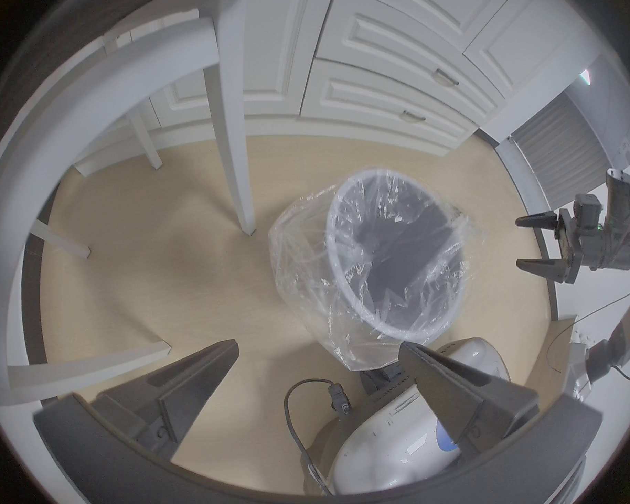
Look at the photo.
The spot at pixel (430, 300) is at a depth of 20.2cm.
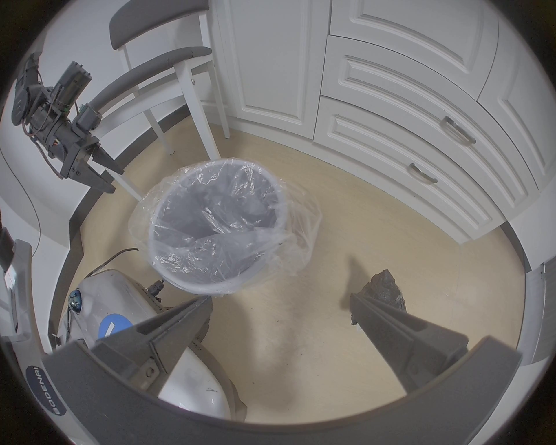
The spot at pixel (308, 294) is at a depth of 37.6cm.
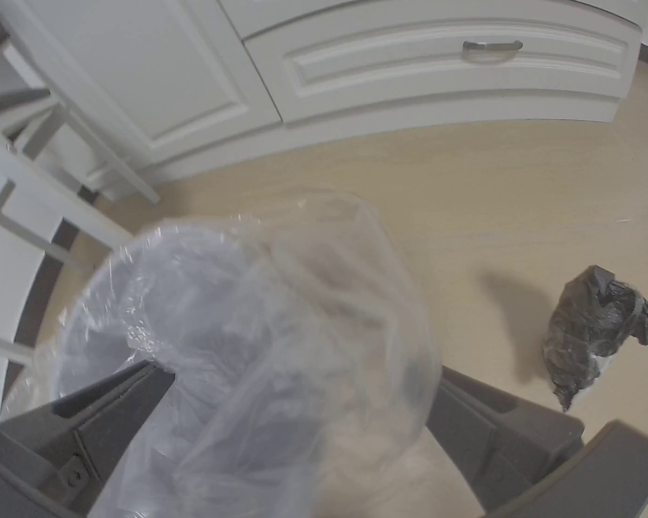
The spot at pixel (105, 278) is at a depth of 13.6cm.
